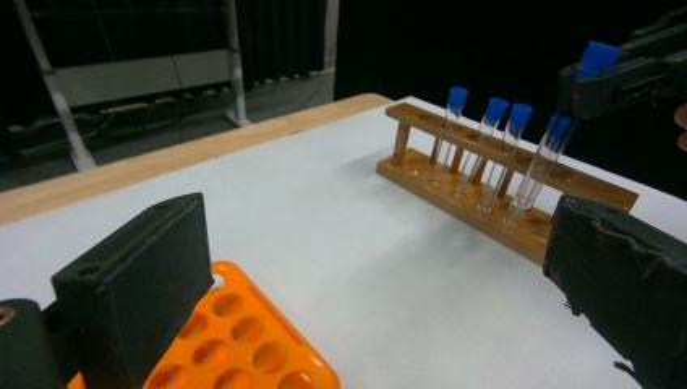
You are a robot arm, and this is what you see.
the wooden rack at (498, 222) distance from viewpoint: 35.4 cm
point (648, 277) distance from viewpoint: 6.1 cm
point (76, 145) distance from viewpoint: 142.8 cm
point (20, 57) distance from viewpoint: 155.8 cm
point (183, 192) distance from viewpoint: 37.9 cm
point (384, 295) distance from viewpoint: 28.7 cm
